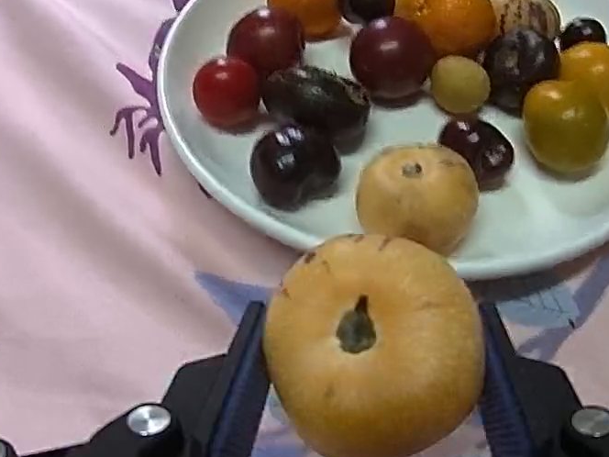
**If this photo were rotated 90 degrees clockwise, would the pink-clothed worktop seen at <1, 230> be below or above the tan pear seen at <373, 354>?**
Above

**If I tell someone to run a cable straight from the camera to one object, which needs less cable, the tan pear seen at <373, 354> or the pink-clothed worktop seen at <1, 230>?**
The tan pear

**If you walked around to the far side and faced the camera, would the pink-clothed worktop seen at <1, 230> be on your right or left relative to the tan pear seen at <373, 354>?**
Right

